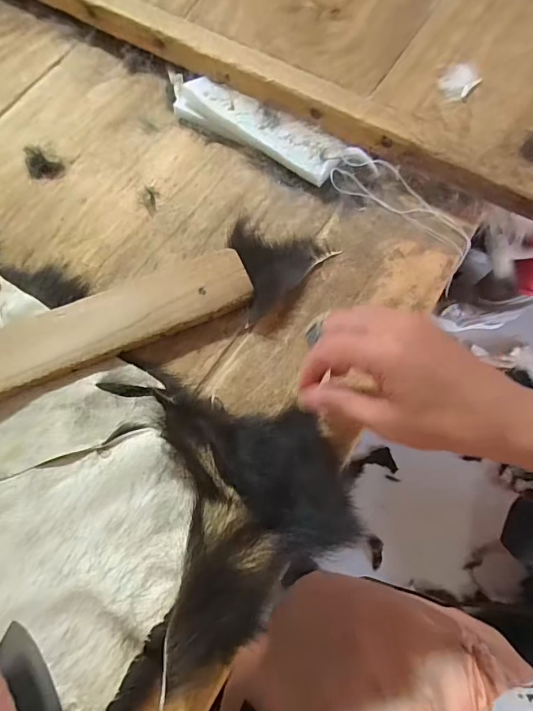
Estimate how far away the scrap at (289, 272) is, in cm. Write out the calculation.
Edge pixels: (247, 328), (336, 251)
Physical size ≈ 9.1 cm
Apparent size = √((336 - 247)² + (328 - 251)²) = 118 px
Focal length ≈ 440 px
Depth = focal length × physical size / apparent size = 440 × 9.1 / 118 = 33.9 cm
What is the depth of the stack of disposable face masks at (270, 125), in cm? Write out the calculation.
Edge pixels: (174, 82), (336, 165)
Physical size ≈ 15.6 cm
Apparent size = √((336 - 174)² + (165 - 82)²) = 182 px
Depth = focal length × physical size / apparent size = 440 × 15.6 / 182 = 37.7 cm
